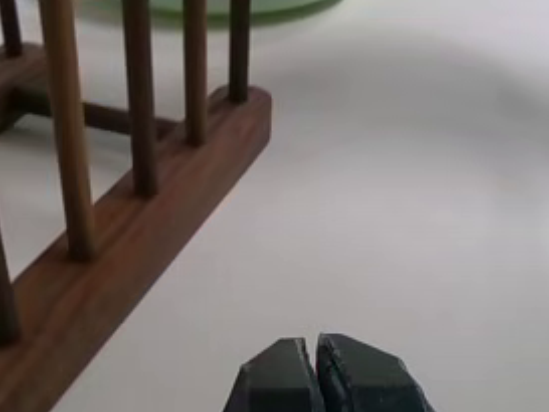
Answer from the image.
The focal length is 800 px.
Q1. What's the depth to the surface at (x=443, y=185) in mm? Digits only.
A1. 293

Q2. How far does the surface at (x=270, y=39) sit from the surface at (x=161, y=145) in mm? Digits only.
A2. 146

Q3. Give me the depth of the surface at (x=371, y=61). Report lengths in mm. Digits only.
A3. 384

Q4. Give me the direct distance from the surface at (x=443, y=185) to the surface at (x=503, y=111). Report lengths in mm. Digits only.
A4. 73

